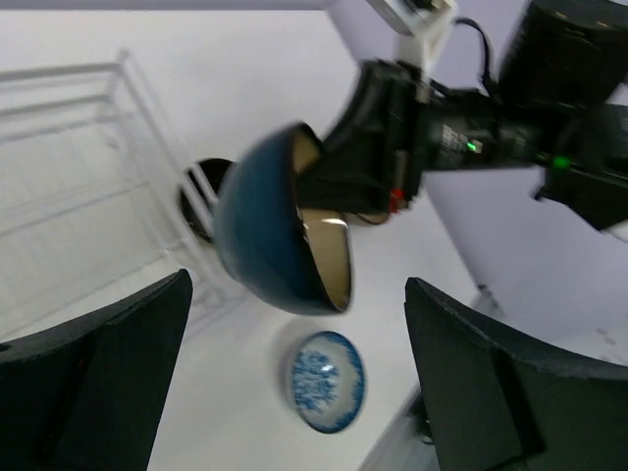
Q: How far does the TCP still need to travel forward to reach the level of the blue bowl at pixel [287, 250]? A rough figure will do.
A: 4 cm
Q: How far does the TCP still need to travel forward to reach the level of the rack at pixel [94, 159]? A rough figure will do.
A: 26 cm
Q: quick check: the rack left or right of the tool tip
A: left
